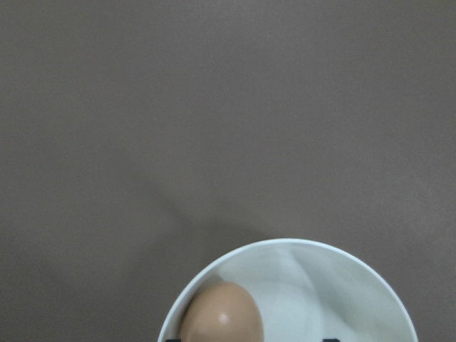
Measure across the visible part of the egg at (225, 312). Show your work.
Physical size ≈ 3.6 cm
Opposite edges: (185, 312), (258, 312)
Size in the image = 258 - 185 = 73 px
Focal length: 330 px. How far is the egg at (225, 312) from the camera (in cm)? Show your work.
Distance from the camera = focal length · physical size / size in the image = 330 · 3.6 / 73 = 16.3 cm
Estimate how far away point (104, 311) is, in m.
0.187
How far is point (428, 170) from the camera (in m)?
0.197
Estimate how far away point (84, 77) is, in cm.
19.1
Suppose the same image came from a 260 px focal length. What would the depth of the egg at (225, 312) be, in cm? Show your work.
Distance from the camera = focal length · physical size / size in the image = 260 · 3.6 / 73 = 12.8 cm
